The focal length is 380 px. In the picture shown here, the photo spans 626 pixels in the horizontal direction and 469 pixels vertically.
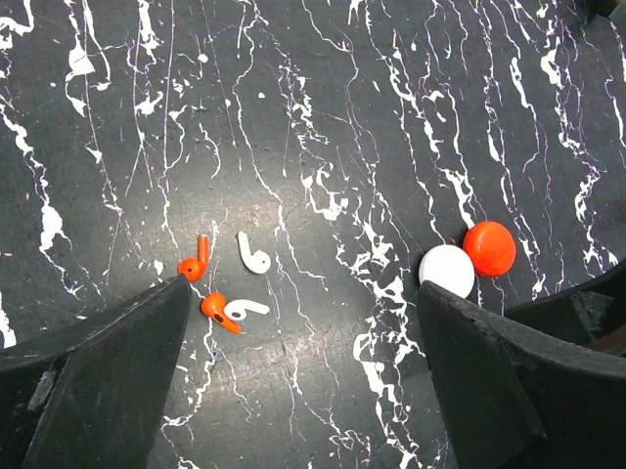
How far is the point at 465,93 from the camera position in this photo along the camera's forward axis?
1.177ft

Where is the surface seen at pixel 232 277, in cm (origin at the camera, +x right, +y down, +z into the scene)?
(-5.2, 2.9, 27.0)

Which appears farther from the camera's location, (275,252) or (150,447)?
(275,252)

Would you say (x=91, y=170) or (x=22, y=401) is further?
(x=91, y=170)

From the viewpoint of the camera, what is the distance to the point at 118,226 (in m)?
0.248

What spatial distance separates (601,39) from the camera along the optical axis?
43.5cm

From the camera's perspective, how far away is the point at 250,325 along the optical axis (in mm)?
272

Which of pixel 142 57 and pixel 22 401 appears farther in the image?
pixel 142 57

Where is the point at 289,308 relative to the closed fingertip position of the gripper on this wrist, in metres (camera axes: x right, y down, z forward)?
(-0.011, 0.033, 0.133)

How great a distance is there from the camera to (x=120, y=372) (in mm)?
95

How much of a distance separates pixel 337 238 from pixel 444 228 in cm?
10.3

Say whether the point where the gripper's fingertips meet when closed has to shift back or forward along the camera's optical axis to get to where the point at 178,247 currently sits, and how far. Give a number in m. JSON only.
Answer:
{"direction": "forward", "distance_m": 0.110}

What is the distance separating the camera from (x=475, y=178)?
354 mm

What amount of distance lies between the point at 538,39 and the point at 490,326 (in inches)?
17.07

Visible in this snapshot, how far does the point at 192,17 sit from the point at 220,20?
2.1cm

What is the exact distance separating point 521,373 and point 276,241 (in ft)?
0.721

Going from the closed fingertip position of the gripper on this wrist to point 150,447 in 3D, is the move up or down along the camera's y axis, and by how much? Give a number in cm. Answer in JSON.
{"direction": "down", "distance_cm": 4.4}

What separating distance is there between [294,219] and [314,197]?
0.024 metres

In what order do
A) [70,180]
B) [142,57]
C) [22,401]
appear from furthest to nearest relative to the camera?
[142,57]
[70,180]
[22,401]

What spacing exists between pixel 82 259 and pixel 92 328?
0.174m

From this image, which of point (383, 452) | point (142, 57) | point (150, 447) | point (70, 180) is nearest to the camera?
point (150, 447)

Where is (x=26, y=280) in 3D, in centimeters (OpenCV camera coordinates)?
(-16.8, 2.6, 22.8)

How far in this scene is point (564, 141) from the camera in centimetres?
40.0

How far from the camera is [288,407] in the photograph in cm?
27.5

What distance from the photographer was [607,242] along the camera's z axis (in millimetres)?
409

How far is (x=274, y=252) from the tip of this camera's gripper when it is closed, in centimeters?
13.5

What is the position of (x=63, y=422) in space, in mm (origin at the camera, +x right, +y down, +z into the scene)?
(-47, 36, 73)
